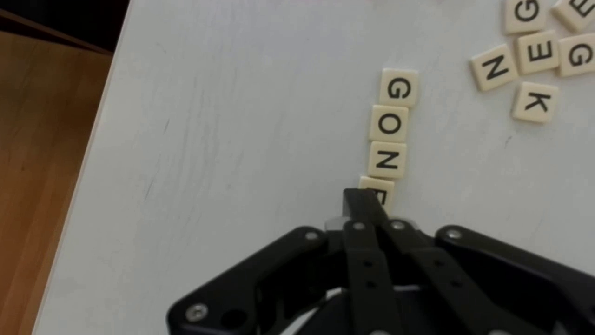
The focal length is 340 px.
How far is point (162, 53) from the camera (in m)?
0.180
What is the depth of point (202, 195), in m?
0.189
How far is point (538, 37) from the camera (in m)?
0.172
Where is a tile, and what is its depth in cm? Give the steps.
Position in the image: (492, 64)
Edge pixels: (486, 51), (501, 85)
Size in the image = √((501 - 486)² + (85 - 51)²) = 37 px
Actual size ≈ 1.9 cm
Distance = focal length × actual size / size in the image = 340 × 1.9 / 37 = 17.5 cm
